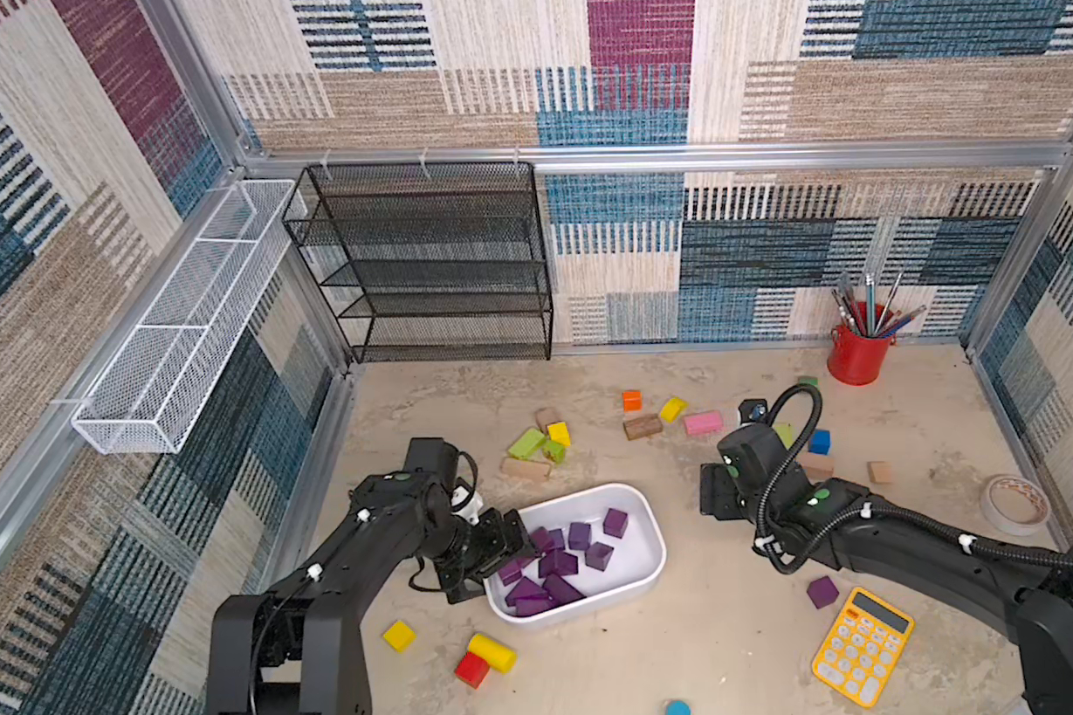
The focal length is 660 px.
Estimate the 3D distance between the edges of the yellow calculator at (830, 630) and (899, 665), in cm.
9.3
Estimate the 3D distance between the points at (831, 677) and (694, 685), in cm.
17.6
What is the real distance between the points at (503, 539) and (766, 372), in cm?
60.5
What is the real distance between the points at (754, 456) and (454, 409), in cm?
64.9
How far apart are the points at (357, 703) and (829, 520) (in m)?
0.421
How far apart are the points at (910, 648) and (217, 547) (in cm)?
94.0
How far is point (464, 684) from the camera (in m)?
0.852
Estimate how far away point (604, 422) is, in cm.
112.5
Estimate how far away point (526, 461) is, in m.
1.066
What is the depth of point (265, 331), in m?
1.034
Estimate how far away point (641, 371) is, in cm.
120.8
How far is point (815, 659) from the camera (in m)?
0.867
